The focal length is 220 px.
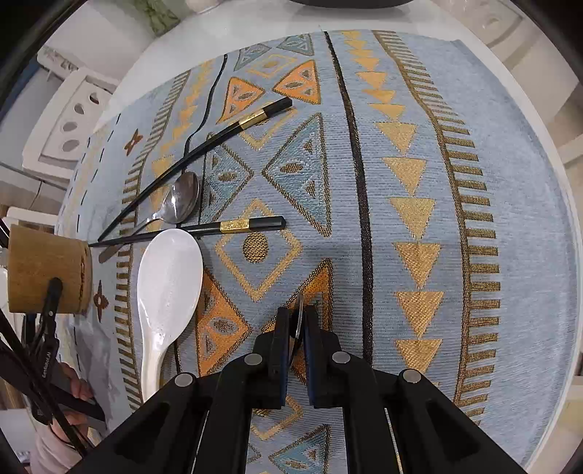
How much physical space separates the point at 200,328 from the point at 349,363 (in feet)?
0.38

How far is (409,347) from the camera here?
10.7 cm

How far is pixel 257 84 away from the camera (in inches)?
7.03

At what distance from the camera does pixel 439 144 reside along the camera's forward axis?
11.8 centimetres

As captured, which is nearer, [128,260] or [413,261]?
[413,261]

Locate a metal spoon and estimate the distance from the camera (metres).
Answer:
[180, 199], 0.154 metres

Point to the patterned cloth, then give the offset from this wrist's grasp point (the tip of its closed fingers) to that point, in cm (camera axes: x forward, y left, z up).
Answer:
[401,182], offset (-0.7, -6.6, 8.3)

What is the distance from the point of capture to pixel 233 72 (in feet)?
0.63

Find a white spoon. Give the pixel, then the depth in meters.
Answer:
[167, 284], 0.149 meters

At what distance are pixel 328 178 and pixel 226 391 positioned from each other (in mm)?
129

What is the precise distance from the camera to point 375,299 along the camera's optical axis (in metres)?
0.12

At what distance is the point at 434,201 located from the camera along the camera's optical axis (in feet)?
0.38

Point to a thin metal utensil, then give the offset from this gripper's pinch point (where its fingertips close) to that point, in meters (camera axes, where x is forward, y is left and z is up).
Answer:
(298, 317), offset (-0.006, -0.002, 0.003)

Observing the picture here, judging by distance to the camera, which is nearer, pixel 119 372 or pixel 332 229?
pixel 332 229

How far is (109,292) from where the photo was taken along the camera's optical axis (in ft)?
0.59

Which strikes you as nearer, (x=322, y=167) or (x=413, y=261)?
(x=413, y=261)

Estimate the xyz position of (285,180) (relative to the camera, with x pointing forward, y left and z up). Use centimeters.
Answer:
(14.5, 0.5, 5.2)

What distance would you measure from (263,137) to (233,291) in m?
0.12

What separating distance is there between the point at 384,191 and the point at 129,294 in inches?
9.04

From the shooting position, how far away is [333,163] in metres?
0.14

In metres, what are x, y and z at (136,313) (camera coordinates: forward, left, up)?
(0.166, 0.145, -0.051)
